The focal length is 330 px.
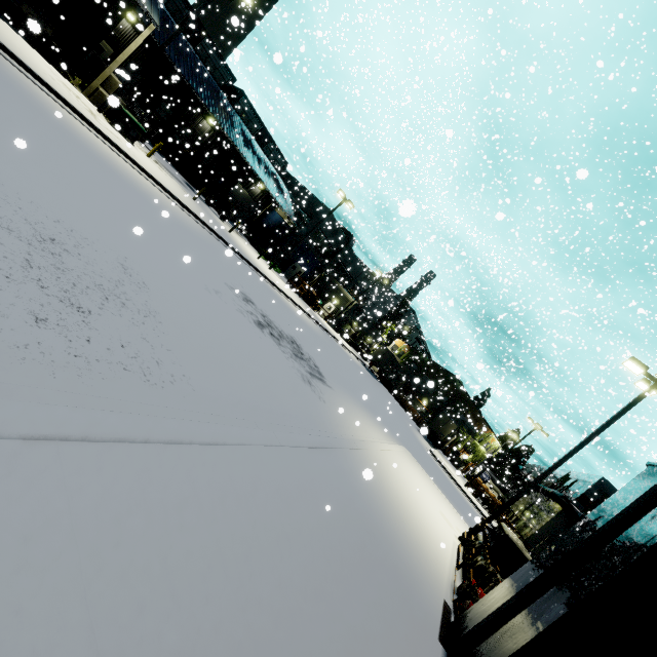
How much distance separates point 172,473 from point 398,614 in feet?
14.2

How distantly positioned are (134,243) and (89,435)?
22.0ft

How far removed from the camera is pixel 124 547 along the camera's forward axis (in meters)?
2.53

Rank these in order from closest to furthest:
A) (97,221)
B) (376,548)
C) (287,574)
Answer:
(287,574), (376,548), (97,221)

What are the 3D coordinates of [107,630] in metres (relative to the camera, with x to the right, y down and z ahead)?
(-1.40, 1.91, 2.08)

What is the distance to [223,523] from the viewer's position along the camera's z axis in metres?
3.51

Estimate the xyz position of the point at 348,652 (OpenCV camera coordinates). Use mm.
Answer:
(221, 3580, 3631)

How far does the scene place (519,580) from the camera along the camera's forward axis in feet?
19.4

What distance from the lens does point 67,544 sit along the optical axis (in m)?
2.23

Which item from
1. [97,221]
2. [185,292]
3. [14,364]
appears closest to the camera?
[14,364]

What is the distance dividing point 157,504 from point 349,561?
11.2ft

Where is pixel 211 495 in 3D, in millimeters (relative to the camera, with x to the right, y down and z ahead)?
(-1305, 1869, 3680)

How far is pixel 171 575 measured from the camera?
2.67m

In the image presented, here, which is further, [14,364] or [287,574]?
[287,574]

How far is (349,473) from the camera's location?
7984 mm

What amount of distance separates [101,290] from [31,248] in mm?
1014

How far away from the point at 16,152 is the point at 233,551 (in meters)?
8.49

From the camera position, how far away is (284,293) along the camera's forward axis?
27.8 metres

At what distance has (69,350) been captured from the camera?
12.8 ft

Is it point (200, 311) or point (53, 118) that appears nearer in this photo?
point (200, 311)

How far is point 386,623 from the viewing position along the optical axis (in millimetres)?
4664

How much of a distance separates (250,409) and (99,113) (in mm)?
18791

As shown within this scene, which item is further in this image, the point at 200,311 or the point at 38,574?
the point at 200,311
